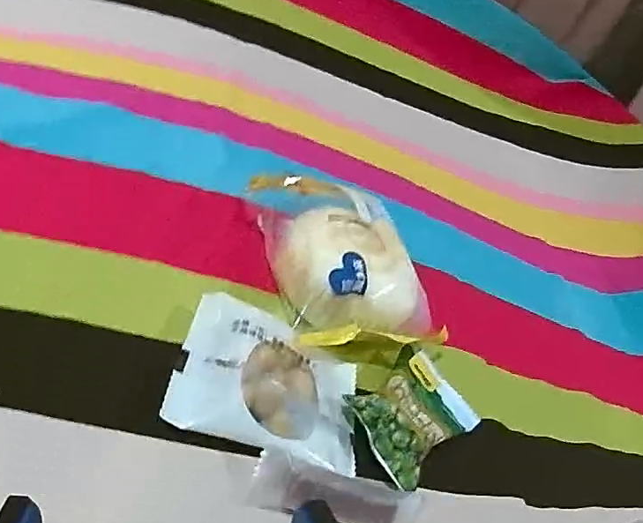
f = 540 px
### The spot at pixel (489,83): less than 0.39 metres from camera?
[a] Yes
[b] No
[b]

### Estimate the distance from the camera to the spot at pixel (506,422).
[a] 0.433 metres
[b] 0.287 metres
[b]

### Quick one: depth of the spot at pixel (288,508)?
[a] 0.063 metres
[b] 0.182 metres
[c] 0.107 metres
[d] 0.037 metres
[b]

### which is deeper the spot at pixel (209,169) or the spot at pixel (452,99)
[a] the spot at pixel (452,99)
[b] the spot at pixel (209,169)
[a]

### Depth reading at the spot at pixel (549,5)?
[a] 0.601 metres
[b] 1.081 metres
[a]

